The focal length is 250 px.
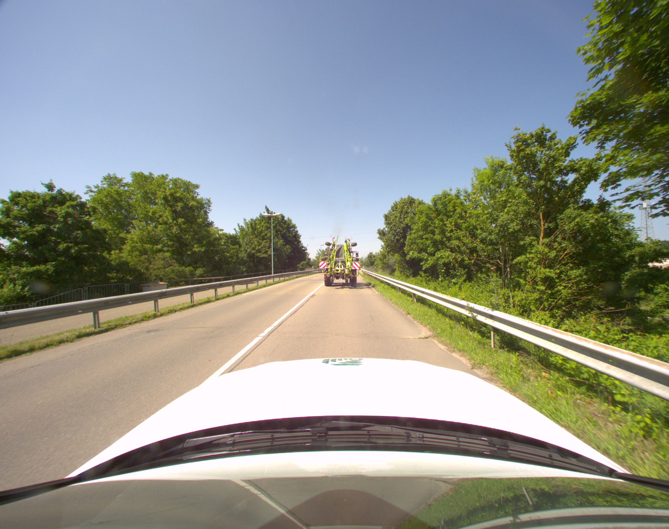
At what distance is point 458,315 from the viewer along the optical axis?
612cm

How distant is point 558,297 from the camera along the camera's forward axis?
953 centimetres

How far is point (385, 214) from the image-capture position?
27111 millimetres

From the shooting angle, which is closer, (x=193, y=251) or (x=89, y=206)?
(x=89, y=206)

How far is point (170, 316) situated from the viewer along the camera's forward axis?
7.78 meters

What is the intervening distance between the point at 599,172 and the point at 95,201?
4536 cm

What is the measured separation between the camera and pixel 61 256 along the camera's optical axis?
560 inches

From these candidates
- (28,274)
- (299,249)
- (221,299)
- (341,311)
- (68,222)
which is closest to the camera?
(341,311)

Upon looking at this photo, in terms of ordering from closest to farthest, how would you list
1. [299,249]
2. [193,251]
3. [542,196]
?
[542,196] < [193,251] < [299,249]

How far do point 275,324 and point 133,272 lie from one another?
16120mm

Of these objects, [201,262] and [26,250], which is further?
[201,262]

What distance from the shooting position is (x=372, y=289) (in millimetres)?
15498

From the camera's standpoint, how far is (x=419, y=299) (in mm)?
9865

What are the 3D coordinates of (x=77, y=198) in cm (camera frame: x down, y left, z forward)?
(-401, 1641, 1570)

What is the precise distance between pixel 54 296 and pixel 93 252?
4.26 metres

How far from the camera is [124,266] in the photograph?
650 inches

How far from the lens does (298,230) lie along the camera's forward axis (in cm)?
5164

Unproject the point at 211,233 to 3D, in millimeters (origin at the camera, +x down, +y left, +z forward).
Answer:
(-3060, 13553, 26640)

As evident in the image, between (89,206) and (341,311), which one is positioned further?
(89,206)

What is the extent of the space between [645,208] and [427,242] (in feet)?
45.2

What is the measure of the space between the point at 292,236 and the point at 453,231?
3661 cm

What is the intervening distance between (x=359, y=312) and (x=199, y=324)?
458 cm

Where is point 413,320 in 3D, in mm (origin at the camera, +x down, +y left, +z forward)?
(1534, -2029, 6797)
